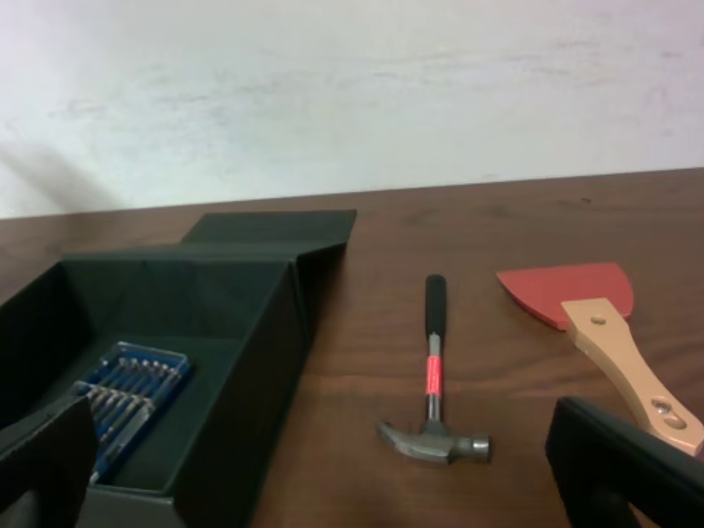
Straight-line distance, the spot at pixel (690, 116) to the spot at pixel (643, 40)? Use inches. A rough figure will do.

4in

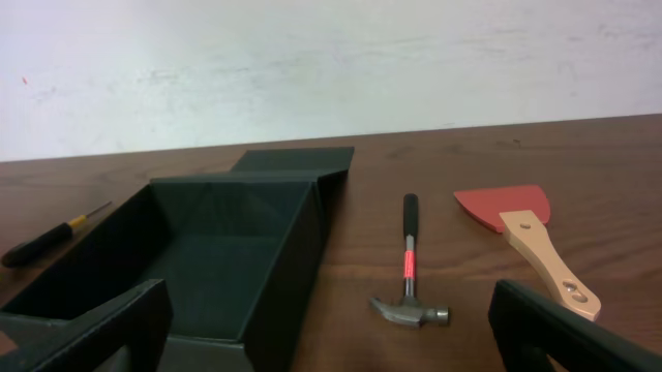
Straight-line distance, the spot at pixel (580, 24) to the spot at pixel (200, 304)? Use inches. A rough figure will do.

24in

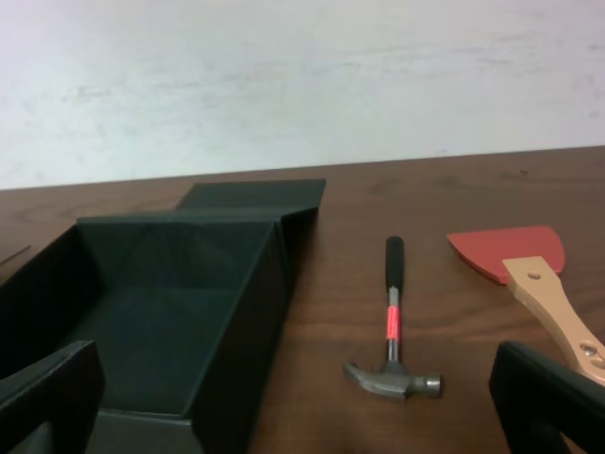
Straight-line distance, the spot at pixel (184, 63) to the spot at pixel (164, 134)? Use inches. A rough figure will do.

5in

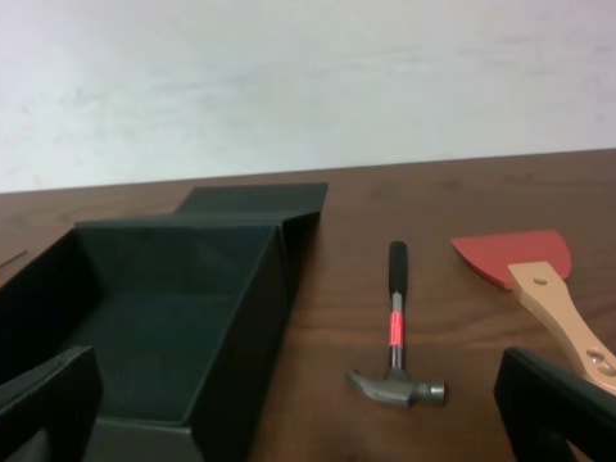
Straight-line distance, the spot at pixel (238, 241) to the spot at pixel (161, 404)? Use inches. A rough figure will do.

5in

